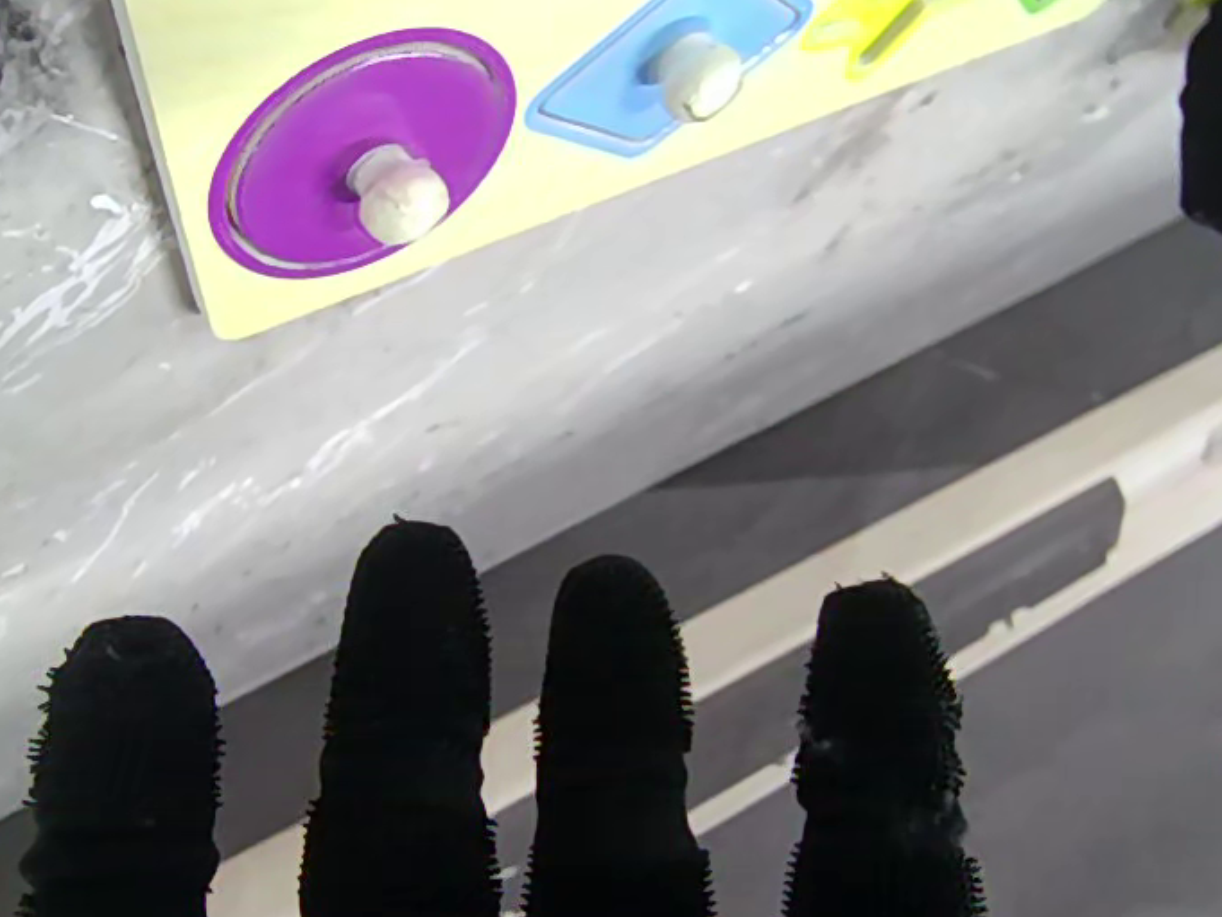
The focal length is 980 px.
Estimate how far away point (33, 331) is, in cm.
14.7
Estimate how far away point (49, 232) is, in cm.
13.1
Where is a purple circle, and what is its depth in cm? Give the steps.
Pixel: (417, 90)
Edges: (222, 244), (502, 60)
Size in pixels = sqrt((502 - 222)**2 + (244 - 60)**2) = 335 px
True size ~ 4.9 cm
Depth = focal length * true size / size in pixels = 980 * 4.9 / 335 = 14.3 cm
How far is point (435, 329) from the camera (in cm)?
21.9
